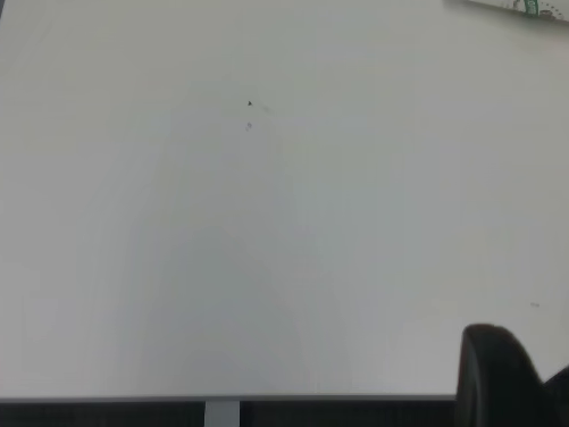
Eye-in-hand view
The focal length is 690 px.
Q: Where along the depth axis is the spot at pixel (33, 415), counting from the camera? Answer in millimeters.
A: 1300 millimeters
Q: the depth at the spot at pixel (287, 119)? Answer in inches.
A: 21.9 inches
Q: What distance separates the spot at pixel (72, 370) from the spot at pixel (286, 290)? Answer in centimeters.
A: 15.4 centimeters
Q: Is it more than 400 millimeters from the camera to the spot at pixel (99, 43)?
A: yes
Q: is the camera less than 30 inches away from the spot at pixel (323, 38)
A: yes
